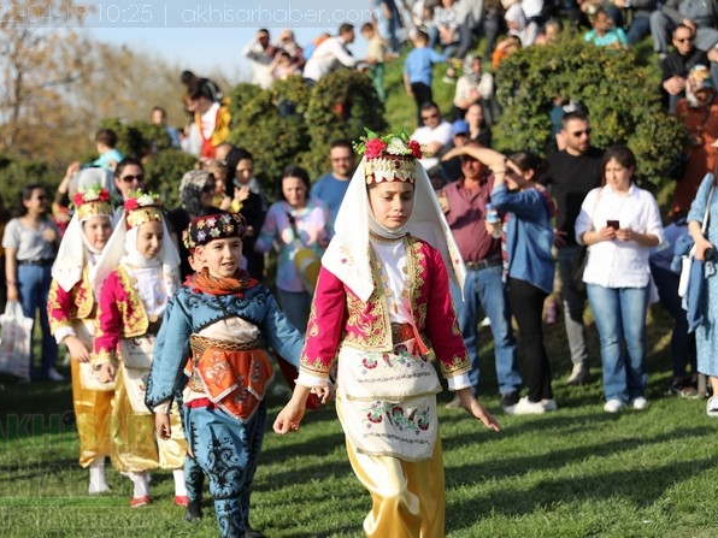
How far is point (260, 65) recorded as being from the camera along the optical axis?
1932 centimetres

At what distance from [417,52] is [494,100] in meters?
2.44

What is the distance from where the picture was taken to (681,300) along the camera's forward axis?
33.6 ft

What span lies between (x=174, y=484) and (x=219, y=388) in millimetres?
2214

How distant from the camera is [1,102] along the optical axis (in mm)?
34140

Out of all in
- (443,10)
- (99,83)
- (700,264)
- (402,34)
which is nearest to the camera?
(700,264)

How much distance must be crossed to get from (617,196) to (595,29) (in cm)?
645

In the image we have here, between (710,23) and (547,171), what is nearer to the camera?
(547,171)

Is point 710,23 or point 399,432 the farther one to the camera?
point 710,23

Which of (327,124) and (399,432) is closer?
(399,432)

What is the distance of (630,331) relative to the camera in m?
9.71

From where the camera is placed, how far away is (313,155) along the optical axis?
577 inches

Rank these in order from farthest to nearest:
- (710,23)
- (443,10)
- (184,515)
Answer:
1. (443,10)
2. (710,23)
3. (184,515)

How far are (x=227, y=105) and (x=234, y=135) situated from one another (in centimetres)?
89

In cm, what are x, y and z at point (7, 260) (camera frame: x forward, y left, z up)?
(1273, 386, 9)

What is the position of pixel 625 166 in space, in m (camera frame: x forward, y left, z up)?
(9.48, -2.19, 0.84)

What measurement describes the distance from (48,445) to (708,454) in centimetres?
536

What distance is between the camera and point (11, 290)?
1247 cm

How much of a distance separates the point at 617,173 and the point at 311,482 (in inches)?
144

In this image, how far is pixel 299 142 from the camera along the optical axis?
48.8 ft

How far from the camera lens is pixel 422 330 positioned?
5.45 meters

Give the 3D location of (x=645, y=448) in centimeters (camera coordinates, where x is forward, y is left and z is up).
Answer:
(805, -199, -125)

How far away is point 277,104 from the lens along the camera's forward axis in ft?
50.9
